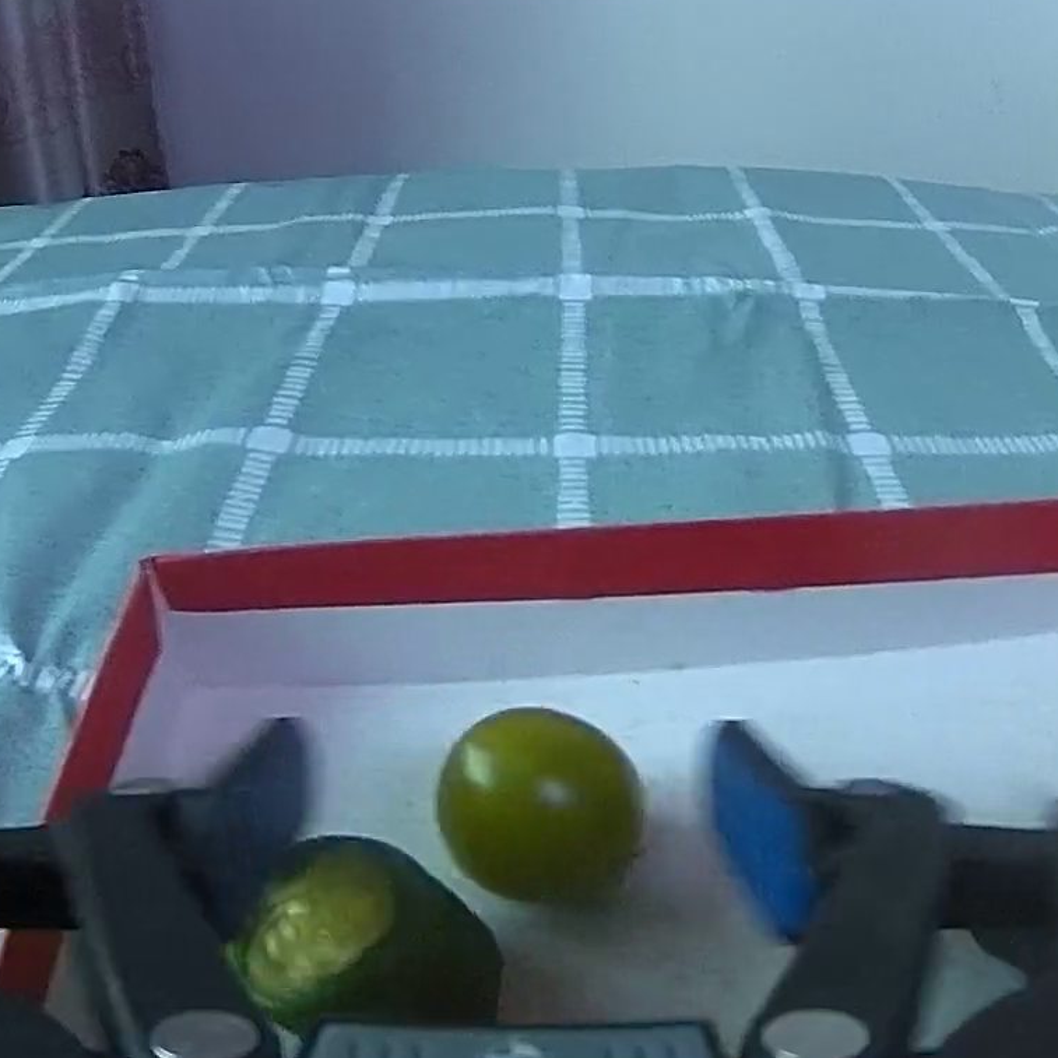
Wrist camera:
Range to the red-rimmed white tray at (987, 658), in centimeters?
21.6
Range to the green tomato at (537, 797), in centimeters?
15.7
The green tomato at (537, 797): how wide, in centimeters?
3.3
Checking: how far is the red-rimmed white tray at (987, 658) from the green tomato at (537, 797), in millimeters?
119
